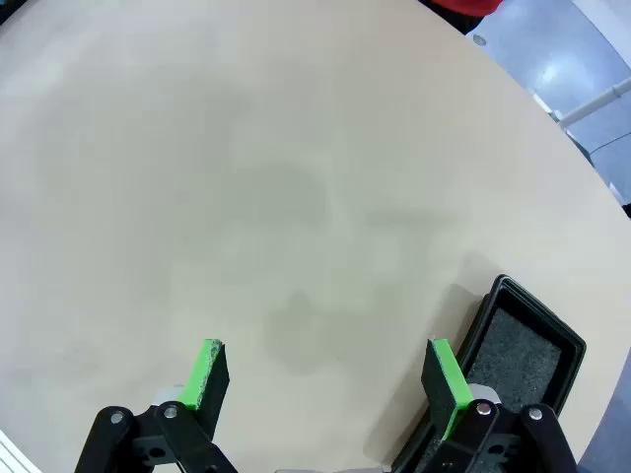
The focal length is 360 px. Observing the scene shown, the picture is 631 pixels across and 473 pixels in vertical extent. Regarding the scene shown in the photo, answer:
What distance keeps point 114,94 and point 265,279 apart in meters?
0.205

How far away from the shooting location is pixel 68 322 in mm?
219

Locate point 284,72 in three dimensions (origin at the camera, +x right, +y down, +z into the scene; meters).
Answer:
(-0.027, -0.146, 0.277)

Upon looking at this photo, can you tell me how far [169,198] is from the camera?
9.70 inches

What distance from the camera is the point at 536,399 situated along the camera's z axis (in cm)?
25.9

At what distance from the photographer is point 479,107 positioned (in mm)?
307

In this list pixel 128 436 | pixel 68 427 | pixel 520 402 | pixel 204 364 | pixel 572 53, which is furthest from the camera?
pixel 572 53

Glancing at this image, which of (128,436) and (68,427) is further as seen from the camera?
(68,427)

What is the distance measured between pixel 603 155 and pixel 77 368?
7.082 feet

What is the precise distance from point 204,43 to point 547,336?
0.405 metres

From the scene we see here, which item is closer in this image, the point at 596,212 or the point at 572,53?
the point at 596,212

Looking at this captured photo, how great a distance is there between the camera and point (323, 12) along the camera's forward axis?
0.295 meters

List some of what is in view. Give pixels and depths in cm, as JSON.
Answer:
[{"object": "black tray", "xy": [523, 356], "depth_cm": 26.2}]

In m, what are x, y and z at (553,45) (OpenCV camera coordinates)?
(1.395, -1.170, 1.512)

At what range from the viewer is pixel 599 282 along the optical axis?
0.304m

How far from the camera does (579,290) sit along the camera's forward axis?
297mm

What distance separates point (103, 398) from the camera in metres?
0.215

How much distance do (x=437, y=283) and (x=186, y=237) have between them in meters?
0.195
